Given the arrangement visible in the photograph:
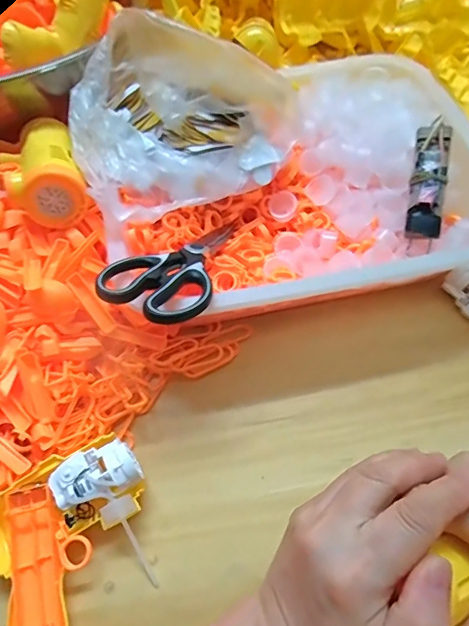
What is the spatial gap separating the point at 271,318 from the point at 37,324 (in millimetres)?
225

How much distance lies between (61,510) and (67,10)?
1.646 feet

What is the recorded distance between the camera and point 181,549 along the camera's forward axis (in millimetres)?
352

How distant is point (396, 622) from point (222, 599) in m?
0.197

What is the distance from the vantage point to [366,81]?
505 mm

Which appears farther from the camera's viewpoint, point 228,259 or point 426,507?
point 228,259

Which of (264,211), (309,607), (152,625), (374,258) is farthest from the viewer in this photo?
(264,211)

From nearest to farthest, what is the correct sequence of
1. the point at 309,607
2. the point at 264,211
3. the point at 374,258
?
the point at 309,607 < the point at 374,258 < the point at 264,211

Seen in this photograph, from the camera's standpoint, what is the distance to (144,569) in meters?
0.343

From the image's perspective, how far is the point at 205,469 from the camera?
381 millimetres

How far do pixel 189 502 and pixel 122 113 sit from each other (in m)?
0.385

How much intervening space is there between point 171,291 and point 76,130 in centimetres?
19.1

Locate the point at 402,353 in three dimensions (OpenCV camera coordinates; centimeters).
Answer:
(16.5, 4.1, 43.4)

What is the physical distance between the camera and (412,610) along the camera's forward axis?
179mm

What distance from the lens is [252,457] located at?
385 mm

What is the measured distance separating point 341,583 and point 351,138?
1.369 ft

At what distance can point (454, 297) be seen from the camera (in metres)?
0.448

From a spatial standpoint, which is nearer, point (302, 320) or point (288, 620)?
point (288, 620)

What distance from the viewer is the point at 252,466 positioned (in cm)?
38.2

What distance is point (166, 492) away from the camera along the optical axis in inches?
14.68

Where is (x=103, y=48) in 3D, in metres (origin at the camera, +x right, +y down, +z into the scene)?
(-0.118, -0.236, 0.398)

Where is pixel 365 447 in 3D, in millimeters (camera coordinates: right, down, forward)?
(118, 122, 392)

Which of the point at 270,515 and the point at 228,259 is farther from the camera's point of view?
the point at 228,259
